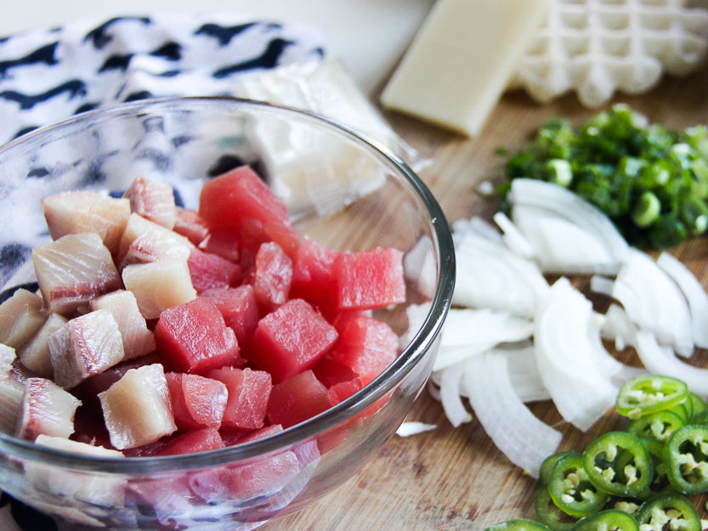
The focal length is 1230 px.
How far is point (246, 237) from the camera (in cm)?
47.6
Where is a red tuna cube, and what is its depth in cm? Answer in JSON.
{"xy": [240, 200], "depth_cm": 46.8}
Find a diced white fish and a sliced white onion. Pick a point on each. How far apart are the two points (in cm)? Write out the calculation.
Diced white fish: pixel (74, 272), depth ≈ 42.6 cm
Sliced white onion: pixel (569, 358), depth ≈ 48.8 cm
Offset across the image ≈ 18.2 cm
Depth offset = 48.8 - 42.6 = 6.2 cm
Total distance = sqrt(offset across the image^2 + depth offset^2) = sqrt(18.2^2 + 6.2^2) = 19.2 cm
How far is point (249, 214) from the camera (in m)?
0.472
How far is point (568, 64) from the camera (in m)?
0.632
